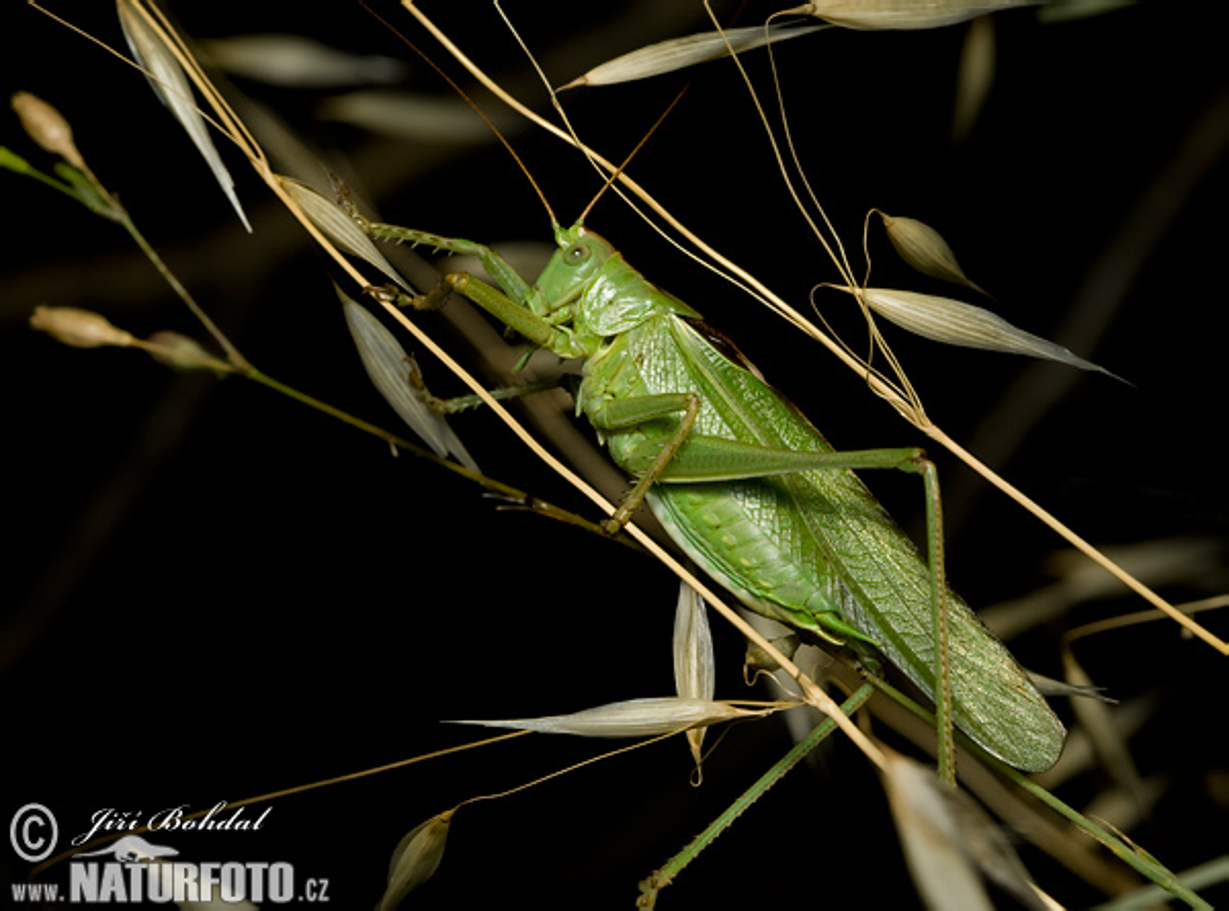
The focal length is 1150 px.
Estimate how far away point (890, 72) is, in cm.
10.4
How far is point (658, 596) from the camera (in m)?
0.110
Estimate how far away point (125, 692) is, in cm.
9.6
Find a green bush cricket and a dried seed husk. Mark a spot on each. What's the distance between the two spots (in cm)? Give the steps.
Green bush cricket: pixel (754, 482), depth ≈ 8.4 cm
Dried seed husk: pixel (629, 717), depth ≈ 6.4 cm
Gap in the image plane ≈ 1.6 cm
Depth gap = 8.4 - 6.4 = 2.0 cm
Distance = √(gap in the image plane² + depth gap²) = √(1.6² + 2.0²) = 2.6 cm
